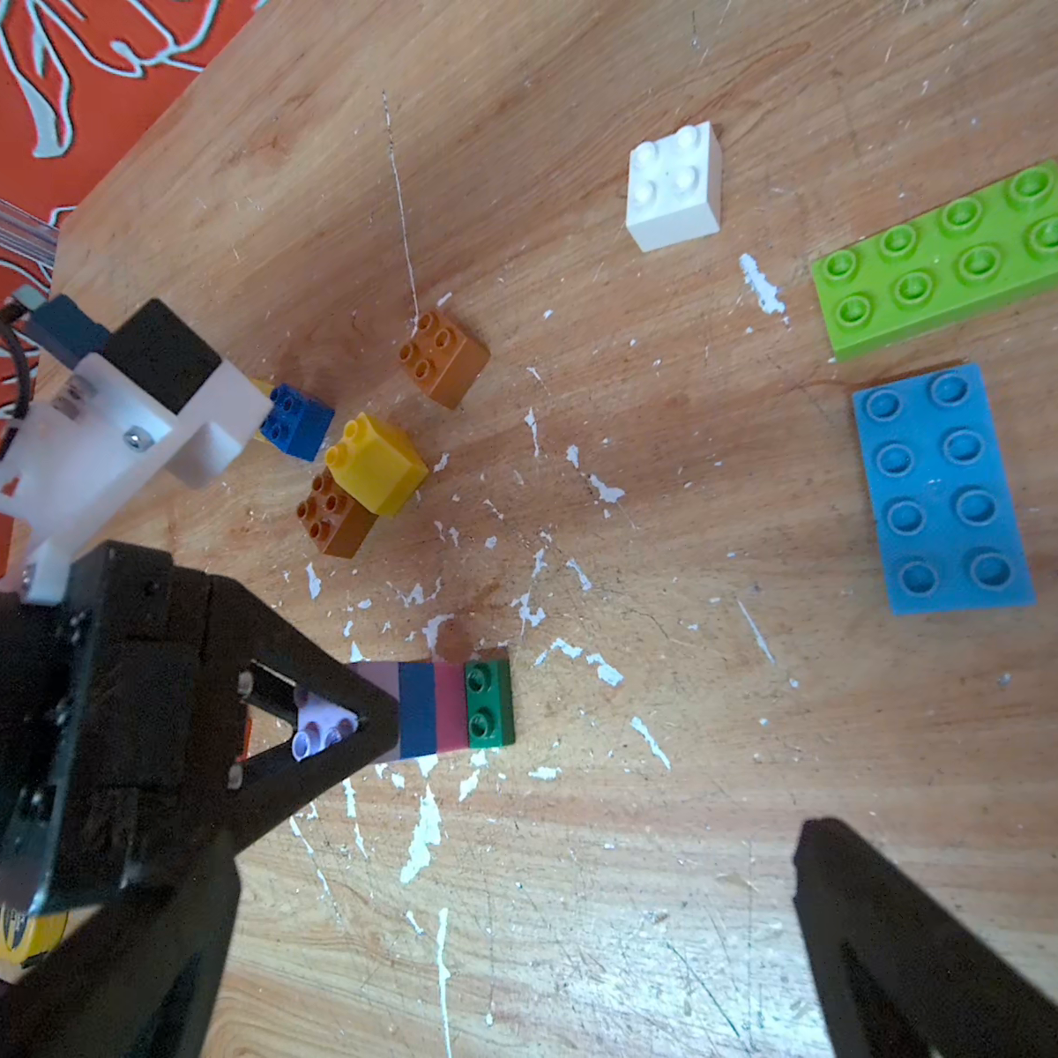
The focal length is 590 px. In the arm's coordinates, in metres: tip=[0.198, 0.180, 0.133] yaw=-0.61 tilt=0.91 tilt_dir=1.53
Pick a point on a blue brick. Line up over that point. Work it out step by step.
Blue brick: at (951, 548)
Where the gripper would land: (731, 770)
Offset right in the picture ≈ 0.067 m
Offset up in the picture ≈ 0.059 m
Picture right, in the arm's axes = (cos(yaw), sin(yaw)) = (cos(-0.61), sin(-0.61)) = (0.820, -0.573)
Picture up, in the arm's axes = (-sin(yaw), cos(yaw)) = (0.573, 0.820)
Move = offset right × picture right + offset up × picture up = 0.067 × (0.820, -0.573) + 0.059 × (0.573, 0.820) = (0.089, 0.010) m
Target = tip + move = (0.198, 0.180) + (0.089, 0.010) = (0.287, 0.190) m
Distance to move = √(0.089² + 0.010²) = 0.090 m
Lined up already (within 0.02 m)? 0.090 ≥ 0.02, so no
